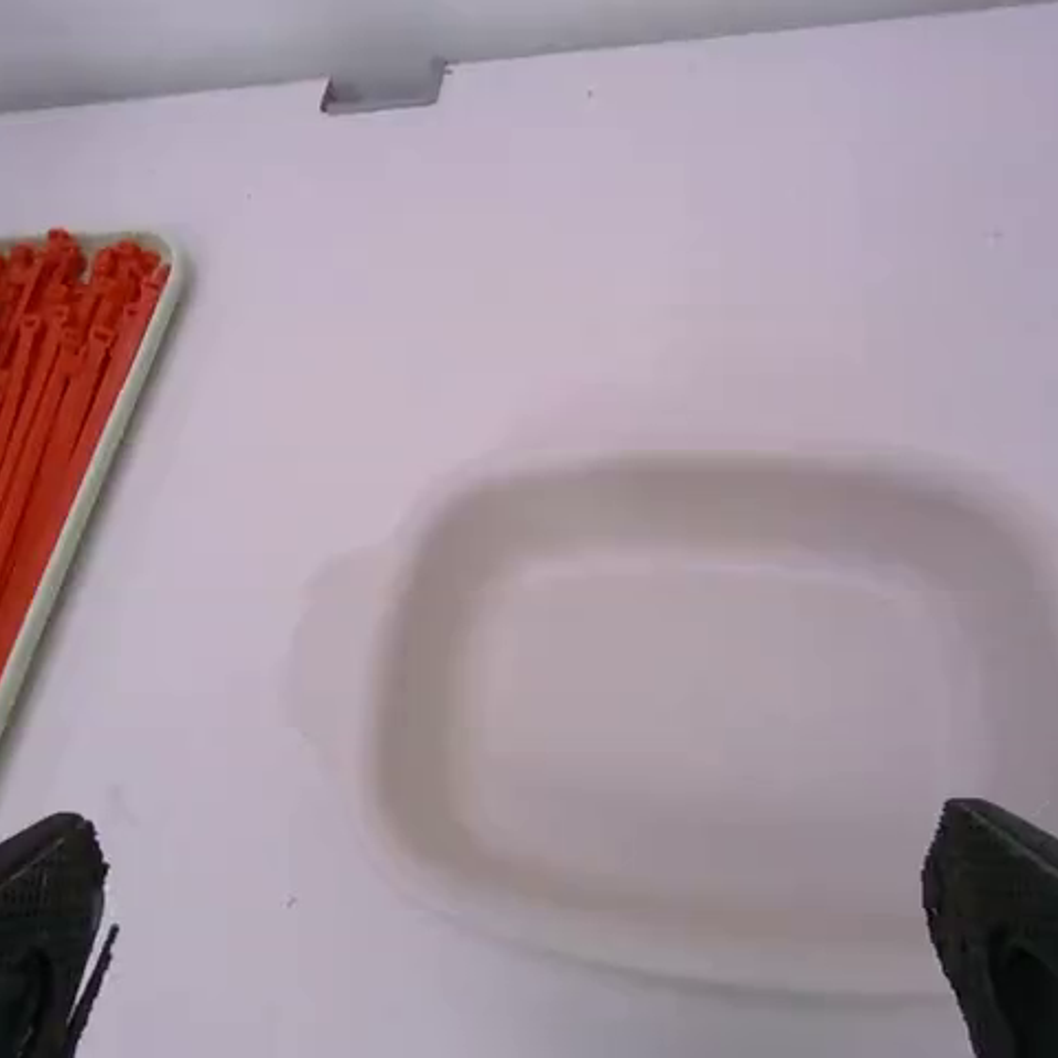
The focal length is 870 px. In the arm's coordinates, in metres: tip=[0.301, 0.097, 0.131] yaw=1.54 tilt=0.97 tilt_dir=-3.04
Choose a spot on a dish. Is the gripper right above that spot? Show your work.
Dish: pixel (710, 704)
Going straight down, the gripper lands at: (623, 942)
Gap right in the picture ~ 0.028 m
Gap up in the picture ~ 0.069 m
Picture right, in the arm's axes = (cos(yaw), sin(yaw)) = (cos(1.54), sin(1.54)) = (0.031, 1.000)
Picture up, in the arm's axes = (-sin(yaw), cos(yaw)) = (-1.000, 0.031)
Move = gap right * picture right + gap up * picture up = 0.028 * (0.031, 1.000) + 0.069 * (-1.000, 0.031) = (-0.068, 0.030) m
New position = tip + move = (0.301, 0.097) + (-0.068, 0.030) = (0.233, 0.127) m
Length of the move = sqrt((-0.068)**2 + 0.030**2) = 0.074 m
Lined up (within 0.02 m)? 0.074 >= 0.02, so no
